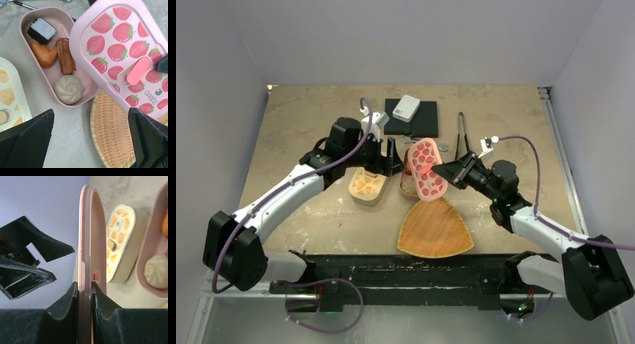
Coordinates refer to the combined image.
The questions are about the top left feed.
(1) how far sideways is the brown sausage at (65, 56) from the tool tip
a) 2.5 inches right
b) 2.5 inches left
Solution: b
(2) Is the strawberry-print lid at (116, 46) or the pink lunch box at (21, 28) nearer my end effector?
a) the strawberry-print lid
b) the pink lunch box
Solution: a
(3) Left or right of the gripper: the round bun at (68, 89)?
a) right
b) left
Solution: b
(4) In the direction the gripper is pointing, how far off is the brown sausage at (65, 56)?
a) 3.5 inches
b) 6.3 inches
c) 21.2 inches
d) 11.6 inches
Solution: b
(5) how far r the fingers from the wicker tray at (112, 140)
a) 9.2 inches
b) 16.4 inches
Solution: a
